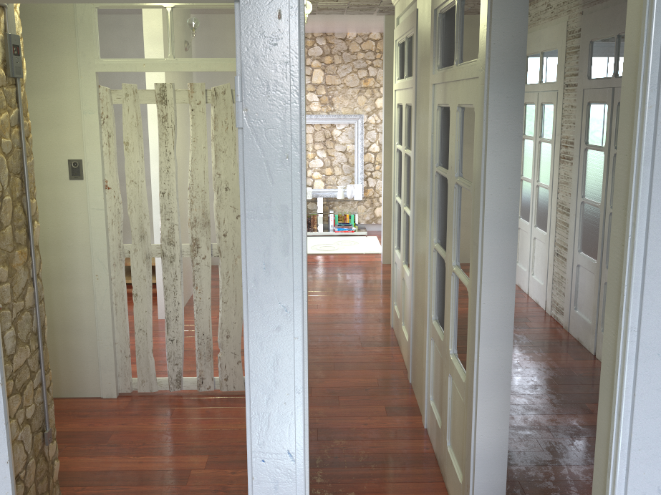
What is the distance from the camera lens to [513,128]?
2423mm

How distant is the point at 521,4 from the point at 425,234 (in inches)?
69.5

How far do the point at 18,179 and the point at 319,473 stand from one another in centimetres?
214

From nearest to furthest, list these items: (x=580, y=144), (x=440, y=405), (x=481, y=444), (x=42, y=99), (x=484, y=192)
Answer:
1. (x=484, y=192)
2. (x=481, y=444)
3. (x=440, y=405)
4. (x=42, y=99)
5. (x=580, y=144)

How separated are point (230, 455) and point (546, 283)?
3.66 m

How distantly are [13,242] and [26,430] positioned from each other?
2.78 ft

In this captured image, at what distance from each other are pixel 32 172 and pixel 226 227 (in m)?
1.49

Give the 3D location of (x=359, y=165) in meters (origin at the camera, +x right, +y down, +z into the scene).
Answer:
(0.44, -1.25, 9.59)

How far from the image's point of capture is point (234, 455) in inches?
145

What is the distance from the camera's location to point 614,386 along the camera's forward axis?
1.42 meters

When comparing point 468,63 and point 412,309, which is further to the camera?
point 412,309

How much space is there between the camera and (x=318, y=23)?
26.5ft

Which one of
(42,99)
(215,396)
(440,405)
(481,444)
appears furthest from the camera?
(215,396)

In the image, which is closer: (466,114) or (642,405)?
(642,405)

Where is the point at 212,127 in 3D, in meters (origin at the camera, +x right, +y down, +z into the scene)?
(-0.76, -0.77, 4.04)

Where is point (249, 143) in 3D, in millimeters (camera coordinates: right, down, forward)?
(-159, -205, 1234)

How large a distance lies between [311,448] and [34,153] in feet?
8.31

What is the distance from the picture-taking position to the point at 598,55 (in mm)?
4859

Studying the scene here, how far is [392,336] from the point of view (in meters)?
5.50

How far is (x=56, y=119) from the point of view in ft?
13.0

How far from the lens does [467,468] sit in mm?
2843

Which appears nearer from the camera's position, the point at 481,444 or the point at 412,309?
the point at 481,444

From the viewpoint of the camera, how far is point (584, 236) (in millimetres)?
5211
